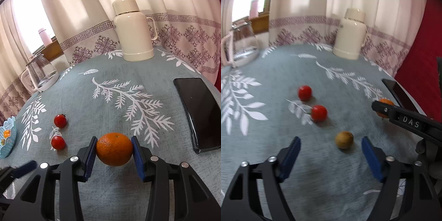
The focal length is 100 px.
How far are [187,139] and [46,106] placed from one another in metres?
0.396

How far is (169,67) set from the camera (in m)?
0.237

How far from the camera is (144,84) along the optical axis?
0.220m

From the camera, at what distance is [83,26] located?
44.3 centimetres

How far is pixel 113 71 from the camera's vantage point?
310 millimetres

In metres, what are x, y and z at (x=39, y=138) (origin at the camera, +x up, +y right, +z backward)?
(-0.071, -0.183, -0.216)

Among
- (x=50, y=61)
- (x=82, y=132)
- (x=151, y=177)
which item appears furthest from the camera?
(x=50, y=61)

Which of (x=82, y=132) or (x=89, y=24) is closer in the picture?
(x=82, y=132)

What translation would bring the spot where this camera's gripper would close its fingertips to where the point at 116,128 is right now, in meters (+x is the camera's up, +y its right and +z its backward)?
(0.010, 0.004, -0.038)

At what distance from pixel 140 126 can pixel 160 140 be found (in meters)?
0.037

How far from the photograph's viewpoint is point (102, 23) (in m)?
0.410

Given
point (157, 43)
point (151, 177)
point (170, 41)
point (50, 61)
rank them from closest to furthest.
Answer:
point (151, 177) < point (170, 41) < point (157, 43) < point (50, 61)

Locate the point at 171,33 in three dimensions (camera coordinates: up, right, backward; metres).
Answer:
(0.412, 0.317, -0.373)

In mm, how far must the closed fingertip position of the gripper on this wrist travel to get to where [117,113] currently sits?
67

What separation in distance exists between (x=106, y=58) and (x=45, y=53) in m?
0.488

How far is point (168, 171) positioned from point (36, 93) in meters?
0.689

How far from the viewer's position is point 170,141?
0.392 feet

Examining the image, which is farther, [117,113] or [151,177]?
[117,113]

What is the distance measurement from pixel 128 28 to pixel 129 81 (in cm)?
19.4

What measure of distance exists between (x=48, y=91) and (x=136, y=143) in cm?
45.3

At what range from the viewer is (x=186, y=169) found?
5.4 centimetres

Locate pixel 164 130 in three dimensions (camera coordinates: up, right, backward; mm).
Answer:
(-29, 77, -135)

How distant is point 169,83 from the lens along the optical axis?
7.81 inches

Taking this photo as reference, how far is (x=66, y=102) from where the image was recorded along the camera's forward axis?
28.4 centimetres

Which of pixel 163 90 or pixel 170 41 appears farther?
pixel 170 41

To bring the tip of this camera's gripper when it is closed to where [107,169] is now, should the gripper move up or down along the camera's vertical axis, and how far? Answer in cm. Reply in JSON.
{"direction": "down", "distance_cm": 4.0}

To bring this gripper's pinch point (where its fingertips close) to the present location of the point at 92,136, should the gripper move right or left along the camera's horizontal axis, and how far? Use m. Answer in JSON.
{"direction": "left", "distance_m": 0.037}
